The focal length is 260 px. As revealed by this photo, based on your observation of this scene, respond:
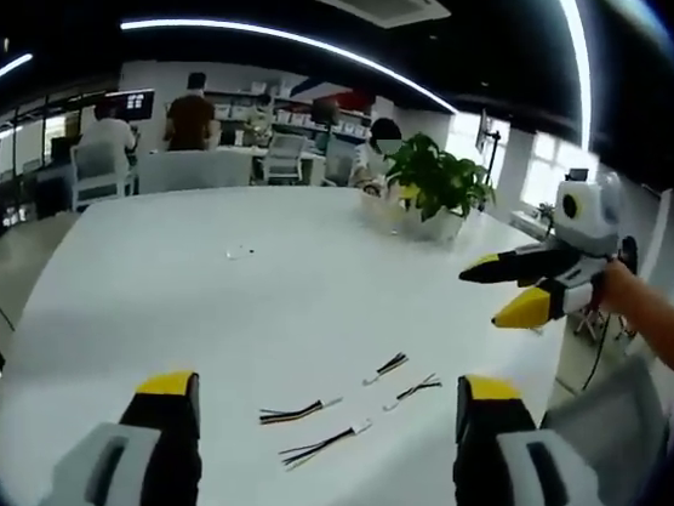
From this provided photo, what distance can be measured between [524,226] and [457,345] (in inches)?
142.36

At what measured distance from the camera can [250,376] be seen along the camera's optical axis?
25.1 cm

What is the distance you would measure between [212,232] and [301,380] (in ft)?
1.446

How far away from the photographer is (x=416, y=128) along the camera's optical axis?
5.550 meters

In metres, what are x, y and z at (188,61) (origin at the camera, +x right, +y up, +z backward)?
(-2.672, 3.501, -3.072)

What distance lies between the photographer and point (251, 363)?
0.880 feet

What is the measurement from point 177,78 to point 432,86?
504.3 cm

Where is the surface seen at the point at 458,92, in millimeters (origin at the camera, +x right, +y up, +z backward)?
(2556, 3356, -4154)

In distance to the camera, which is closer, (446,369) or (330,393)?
(330,393)

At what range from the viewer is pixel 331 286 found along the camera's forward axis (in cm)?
45.3

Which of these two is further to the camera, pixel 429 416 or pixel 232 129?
pixel 232 129

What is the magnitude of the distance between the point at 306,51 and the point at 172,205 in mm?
4768

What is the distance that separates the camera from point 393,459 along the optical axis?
0.607 ft

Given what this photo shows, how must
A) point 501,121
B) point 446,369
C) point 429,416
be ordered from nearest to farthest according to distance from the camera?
point 429,416
point 446,369
point 501,121

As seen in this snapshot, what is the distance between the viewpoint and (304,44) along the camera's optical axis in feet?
11.384

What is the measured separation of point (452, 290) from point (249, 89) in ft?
17.036

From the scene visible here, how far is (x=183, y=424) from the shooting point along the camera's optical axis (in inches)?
2.32

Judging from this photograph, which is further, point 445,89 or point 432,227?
point 445,89

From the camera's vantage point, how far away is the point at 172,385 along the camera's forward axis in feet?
0.248

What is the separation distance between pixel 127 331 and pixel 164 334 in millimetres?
58

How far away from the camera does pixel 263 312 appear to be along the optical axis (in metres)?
0.356

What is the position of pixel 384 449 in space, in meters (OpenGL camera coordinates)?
(0.048, -0.193, -0.195)

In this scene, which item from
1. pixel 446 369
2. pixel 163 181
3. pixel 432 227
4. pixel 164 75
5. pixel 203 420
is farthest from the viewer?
pixel 164 75
